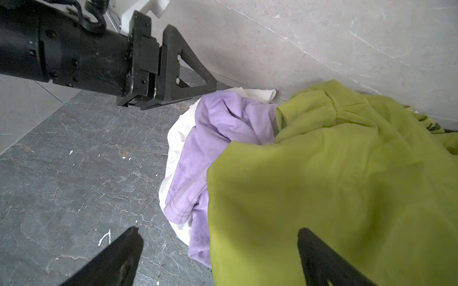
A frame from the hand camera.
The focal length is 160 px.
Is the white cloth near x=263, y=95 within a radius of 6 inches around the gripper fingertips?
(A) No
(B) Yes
(A)
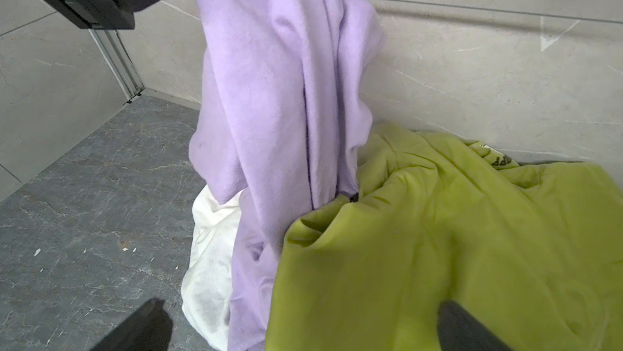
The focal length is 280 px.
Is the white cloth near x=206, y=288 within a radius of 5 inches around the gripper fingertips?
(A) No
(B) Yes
(A)
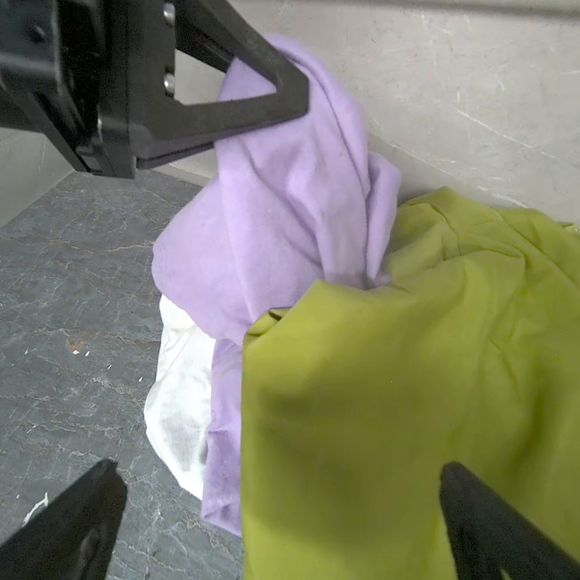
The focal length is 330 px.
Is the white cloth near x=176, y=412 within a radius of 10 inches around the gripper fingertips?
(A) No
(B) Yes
(B)
